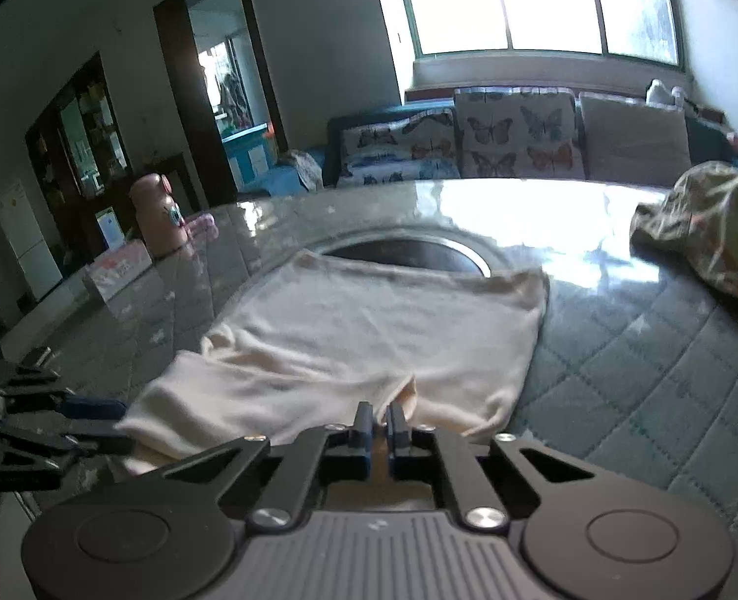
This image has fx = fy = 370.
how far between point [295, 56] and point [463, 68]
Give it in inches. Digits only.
44.4
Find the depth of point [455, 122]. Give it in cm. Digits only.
165.3
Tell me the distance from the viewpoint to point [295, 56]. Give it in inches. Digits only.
72.4
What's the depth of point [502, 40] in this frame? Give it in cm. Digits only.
201.6
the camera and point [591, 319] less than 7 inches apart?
No.
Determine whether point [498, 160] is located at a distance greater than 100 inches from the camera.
No.
